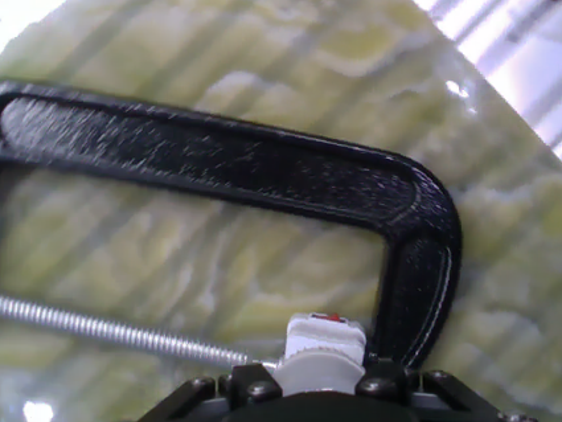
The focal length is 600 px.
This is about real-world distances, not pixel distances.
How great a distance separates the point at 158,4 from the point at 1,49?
3.52 inches

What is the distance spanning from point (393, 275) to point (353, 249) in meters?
0.030

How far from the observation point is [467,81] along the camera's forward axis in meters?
0.329

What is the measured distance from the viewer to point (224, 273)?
34.0cm

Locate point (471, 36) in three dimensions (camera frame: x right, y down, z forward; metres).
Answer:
(0.108, -0.099, 0.331)

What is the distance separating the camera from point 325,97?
13.16 inches

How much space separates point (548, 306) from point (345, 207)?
12.9 cm

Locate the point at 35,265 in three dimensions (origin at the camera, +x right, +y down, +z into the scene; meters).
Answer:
(-0.136, 0.030, 0.346)

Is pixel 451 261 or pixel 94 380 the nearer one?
pixel 451 261

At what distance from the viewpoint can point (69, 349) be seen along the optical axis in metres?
0.346

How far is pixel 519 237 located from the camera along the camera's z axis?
1.077 ft

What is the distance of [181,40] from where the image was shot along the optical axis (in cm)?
33.9

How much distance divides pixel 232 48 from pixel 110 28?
0.068m

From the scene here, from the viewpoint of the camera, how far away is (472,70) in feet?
1.080

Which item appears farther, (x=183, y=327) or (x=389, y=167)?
(x=183, y=327)

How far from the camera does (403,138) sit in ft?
1.089

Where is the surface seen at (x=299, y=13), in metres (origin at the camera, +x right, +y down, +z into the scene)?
(0.010, -0.110, 0.335)

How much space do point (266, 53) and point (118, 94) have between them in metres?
0.085

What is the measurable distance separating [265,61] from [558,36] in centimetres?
16.7

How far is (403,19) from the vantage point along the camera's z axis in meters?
0.331
